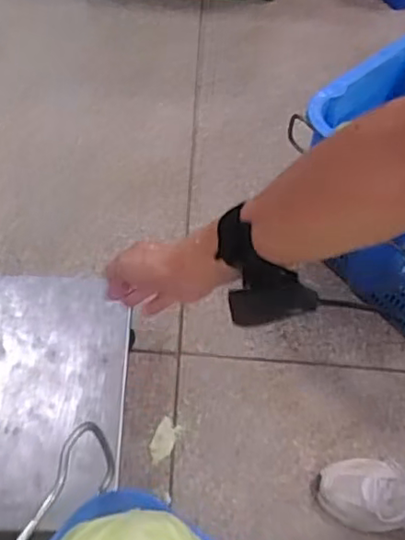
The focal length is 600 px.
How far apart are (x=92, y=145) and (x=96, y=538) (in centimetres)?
95.2

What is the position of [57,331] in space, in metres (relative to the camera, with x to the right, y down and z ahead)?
(-0.239, 0.098, 1.000)

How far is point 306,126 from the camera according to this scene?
999mm

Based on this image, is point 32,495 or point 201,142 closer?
point 32,495

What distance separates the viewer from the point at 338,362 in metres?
1.150

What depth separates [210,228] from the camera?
516 mm

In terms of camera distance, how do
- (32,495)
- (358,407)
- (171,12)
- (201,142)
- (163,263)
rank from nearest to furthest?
(163,263), (32,495), (358,407), (201,142), (171,12)

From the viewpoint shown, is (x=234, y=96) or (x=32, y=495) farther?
(x=234, y=96)

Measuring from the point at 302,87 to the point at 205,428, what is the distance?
3.111ft

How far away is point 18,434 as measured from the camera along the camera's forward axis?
0.923 meters

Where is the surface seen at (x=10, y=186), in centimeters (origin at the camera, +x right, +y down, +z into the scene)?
(-42.2, -18.6, 129.0)

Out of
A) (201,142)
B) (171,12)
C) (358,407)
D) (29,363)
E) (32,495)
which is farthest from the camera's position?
(171,12)

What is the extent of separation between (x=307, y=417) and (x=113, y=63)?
3.160ft

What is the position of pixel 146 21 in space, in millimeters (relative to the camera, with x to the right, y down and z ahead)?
(-153, -684, 1567)

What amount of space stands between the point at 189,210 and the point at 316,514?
24.87 inches

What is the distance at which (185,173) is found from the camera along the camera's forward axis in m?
1.342

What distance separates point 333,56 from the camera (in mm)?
1603

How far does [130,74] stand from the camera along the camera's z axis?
1.476 m

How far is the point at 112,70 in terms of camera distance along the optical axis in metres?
1.467

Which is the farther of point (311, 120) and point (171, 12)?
point (171, 12)

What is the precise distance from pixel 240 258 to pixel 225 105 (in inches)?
40.23

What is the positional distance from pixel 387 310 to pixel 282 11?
947 millimetres

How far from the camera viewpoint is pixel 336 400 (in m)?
1.112
